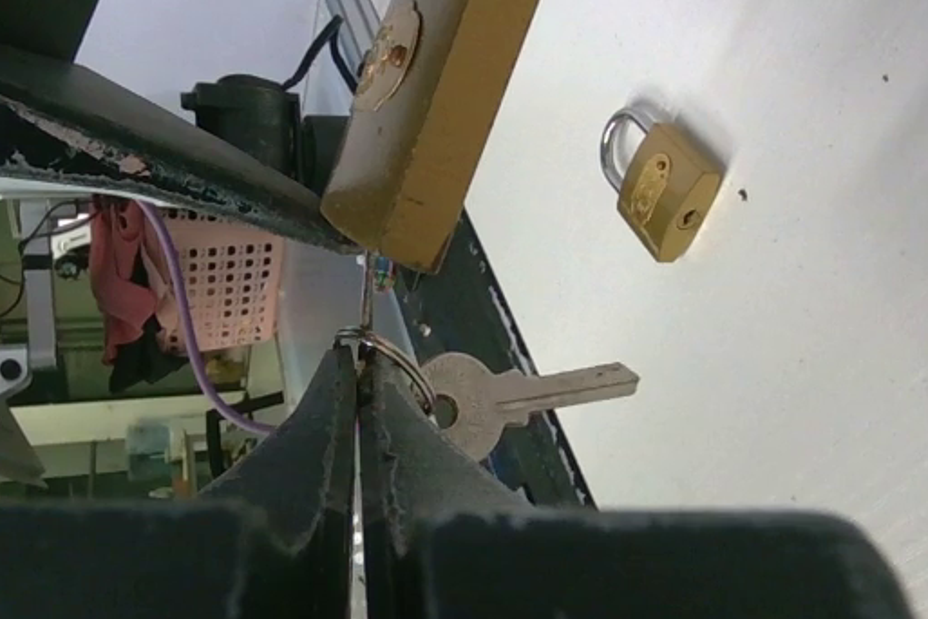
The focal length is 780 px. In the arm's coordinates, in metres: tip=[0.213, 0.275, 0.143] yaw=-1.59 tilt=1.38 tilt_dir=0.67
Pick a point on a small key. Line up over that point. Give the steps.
Small key: pixel (496, 399)
Going straight down, the gripper lands at: (899, 338)
Error right in the image: about 0.015 m (measured in the arm's xy plane; from this camera angle, the point appears left of the landing spot)
Error up in the image: about -0.006 m
Image right, in the arm's axes = (cos(yaw), sin(yaw)) = (cos(-1.59), sin(-1.59)) = (-0.019, -1.000)
Image up, in the arm's axes = (-sin(yaw), cos(yaw)) = (1.000, -0.019)
Move = error right * image right + error up * image up = 0.015 * (-0.019, -1.000) + (-0.006) * (1.000, -0.019) = (-0.006, -0.015) m
Target = tip + move = (0.213, 0.275) + (-0.006, -0.015) = (0.207, 0.260) m
Length of the move = sqrt((-0.006)^2 + (-0.015)^2) = 0.016 m
Already lined up (within 0.02 m)? 0.016 < 0.02, so yes
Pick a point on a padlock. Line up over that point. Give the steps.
Padlock: pixel (666, 181)
Going straight down, the gripper lands at: (899, 338)
Error right in the image: about -0.075 m
Error up in the image: about 0.044 m
Image right, in the arm's axes = (cos(yaw), sin(yaw)) = (cos(-1.59), sin(-1.59)) = (-0.019, -1.000)
Image up, in the arm's axes = (-sin(yaw), cos(yaw)) = (1.000, -0.019)
Move = error right * image right + error up * image up = -0.075 * (-0.019, -1.000) + 0.044 * (1.000, -0.019) = (0.045, 0.074) m
Target = tip + move = (0.213, 0.275) + (0.045, 0.074) = (0.258, 0.349) m
Length of the move = sqrt(0.045^2 + 0.074^2) = 0.087 m
Already lined up (within 0.02 m)? 0.087 >= 0.02, so no
